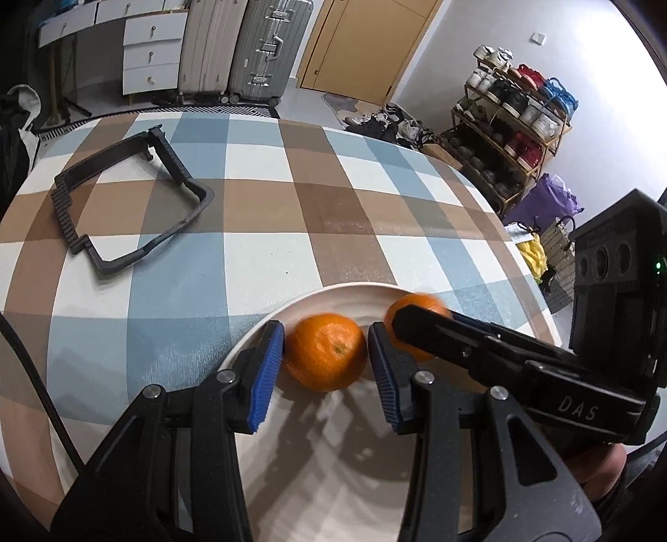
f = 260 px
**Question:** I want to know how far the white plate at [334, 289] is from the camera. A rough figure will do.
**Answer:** 14 cm

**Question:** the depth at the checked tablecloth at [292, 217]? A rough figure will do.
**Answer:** 21 cm

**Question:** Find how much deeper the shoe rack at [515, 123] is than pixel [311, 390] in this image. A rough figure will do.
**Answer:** 87 cm

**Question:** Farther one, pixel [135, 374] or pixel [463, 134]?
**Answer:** Pixel [463, 134]

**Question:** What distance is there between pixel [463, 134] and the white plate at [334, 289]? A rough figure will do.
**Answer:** 173 cm

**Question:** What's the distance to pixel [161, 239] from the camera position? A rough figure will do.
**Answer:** 13 cm

